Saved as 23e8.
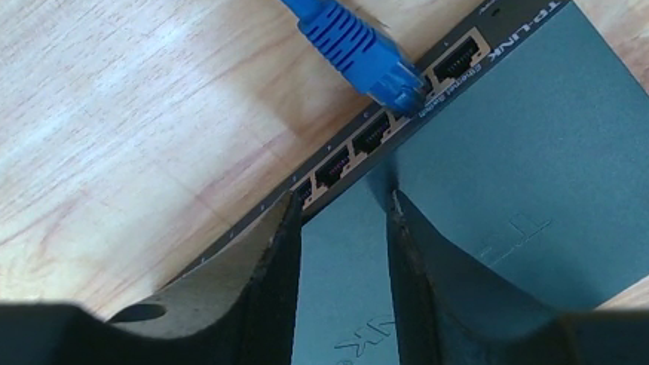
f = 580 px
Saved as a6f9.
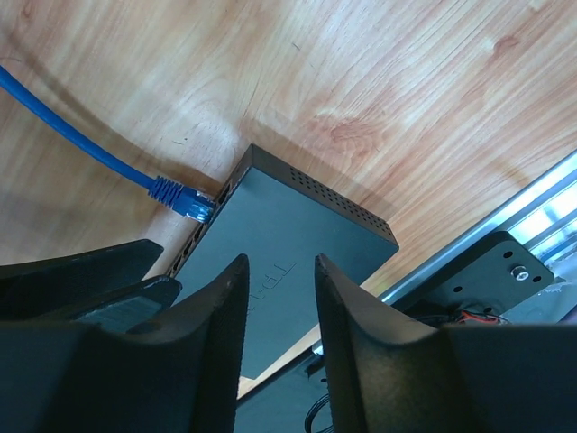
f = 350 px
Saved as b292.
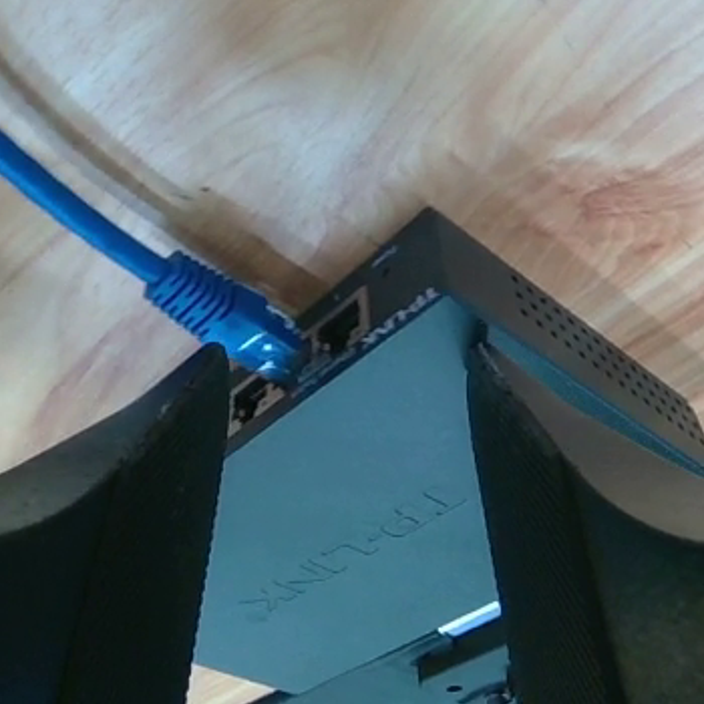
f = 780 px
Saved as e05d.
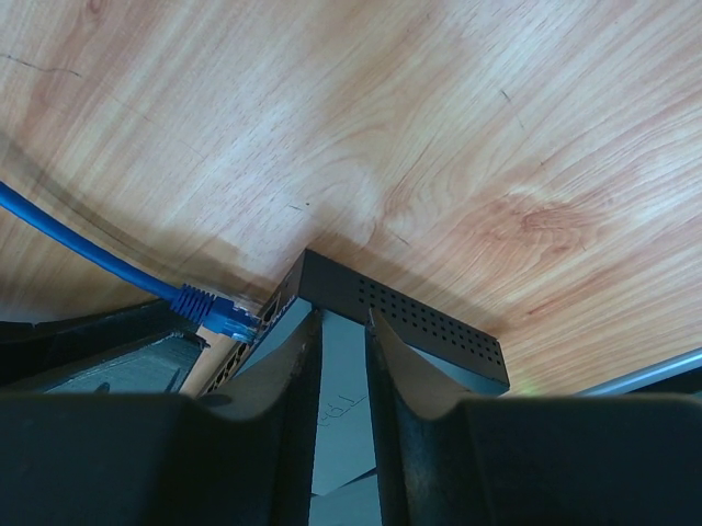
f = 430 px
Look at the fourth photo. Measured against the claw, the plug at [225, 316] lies left.
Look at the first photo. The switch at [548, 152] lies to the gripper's right.
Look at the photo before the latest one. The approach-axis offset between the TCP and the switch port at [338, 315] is 1.3 centimetres.
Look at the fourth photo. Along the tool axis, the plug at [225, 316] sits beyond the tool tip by 1.2 centimetres.
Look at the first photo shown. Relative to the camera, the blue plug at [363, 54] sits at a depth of 13.3 centimetres.
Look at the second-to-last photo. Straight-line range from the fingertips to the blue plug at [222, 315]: 2.6 centimetres.
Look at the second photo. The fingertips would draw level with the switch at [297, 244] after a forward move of 3.1 centimetres.
